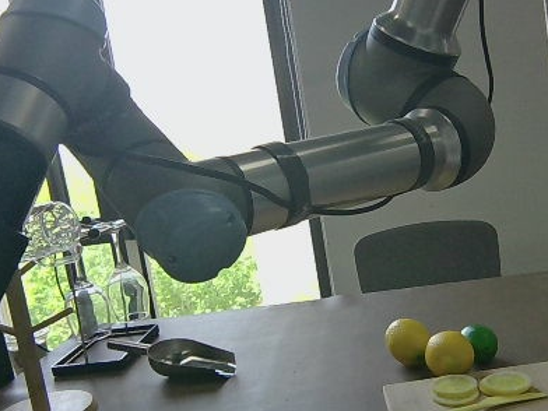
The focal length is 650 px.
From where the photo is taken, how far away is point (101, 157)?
0.505 meters

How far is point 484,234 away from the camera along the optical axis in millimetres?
1896

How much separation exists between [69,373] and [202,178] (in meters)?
0.809

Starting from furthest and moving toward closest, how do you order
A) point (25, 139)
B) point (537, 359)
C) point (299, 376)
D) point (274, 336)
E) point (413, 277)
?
point (413, 277)
point (274, 336)
point (299, 376)
point (537, 359)
point (25, 139)

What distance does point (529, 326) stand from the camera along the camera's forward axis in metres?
1.023

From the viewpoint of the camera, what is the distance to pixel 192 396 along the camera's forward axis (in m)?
0.981

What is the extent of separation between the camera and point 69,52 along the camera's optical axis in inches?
18.85

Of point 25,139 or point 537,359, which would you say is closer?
point 25,139

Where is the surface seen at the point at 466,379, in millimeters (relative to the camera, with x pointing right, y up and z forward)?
(244, -222, 808)

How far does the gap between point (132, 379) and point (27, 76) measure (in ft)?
2.464

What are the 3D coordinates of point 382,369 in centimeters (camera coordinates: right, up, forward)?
(16.1, -24.4, 95.3)

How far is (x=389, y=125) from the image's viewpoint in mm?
617

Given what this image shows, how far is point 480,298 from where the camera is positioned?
121.4 centimetres

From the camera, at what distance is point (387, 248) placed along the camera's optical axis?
1.936 meters

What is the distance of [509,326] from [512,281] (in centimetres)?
27.8

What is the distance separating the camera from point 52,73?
1.539ft

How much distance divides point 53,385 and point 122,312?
0.219 m

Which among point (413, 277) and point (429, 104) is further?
point (413, 277)

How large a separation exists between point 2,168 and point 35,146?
0.026 meters

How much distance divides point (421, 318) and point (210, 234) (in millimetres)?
762

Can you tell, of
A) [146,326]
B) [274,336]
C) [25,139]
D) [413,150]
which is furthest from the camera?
[146,326]

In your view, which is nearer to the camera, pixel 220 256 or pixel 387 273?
pixel 220 256

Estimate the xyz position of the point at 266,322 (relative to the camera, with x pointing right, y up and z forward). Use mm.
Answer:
(-15, -235, 1309)
